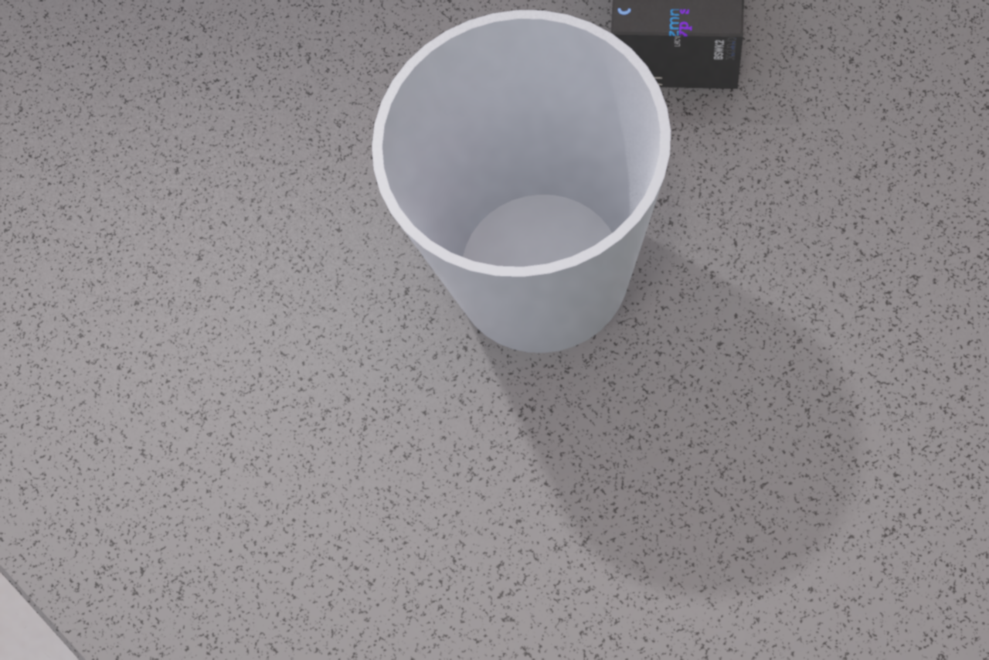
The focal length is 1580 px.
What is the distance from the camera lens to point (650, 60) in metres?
0.580

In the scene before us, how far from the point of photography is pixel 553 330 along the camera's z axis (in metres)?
0.533

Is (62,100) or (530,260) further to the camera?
(62,100)

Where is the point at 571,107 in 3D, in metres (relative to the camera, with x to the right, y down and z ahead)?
(0.026, -0.075, 0.532)

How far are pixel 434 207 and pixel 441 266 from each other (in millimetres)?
62

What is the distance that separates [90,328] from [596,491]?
19.6 centimetres

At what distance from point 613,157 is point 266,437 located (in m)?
0.157

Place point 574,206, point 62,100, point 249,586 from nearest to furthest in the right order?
1. point 249,586
2. point 574,206
3. point 62,100

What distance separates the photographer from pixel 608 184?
1.818 feet

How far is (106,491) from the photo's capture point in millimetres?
561

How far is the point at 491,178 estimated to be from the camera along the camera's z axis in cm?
56.6

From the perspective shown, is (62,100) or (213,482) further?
(62,100)

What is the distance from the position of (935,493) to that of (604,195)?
0.502ft

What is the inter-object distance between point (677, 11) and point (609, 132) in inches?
2.59

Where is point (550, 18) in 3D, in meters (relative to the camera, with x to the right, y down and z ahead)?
(0.018, -0.098, 0.496)

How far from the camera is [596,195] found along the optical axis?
0.568 metres

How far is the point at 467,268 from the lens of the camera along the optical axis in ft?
1.533

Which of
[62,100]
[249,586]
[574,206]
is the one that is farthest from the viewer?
[62,100]

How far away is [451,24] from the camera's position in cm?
61.7

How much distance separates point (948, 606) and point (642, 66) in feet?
0.667

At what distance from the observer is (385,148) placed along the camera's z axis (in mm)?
489

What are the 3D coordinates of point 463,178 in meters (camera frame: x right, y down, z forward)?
(-0.011, -0.053, 0.555)
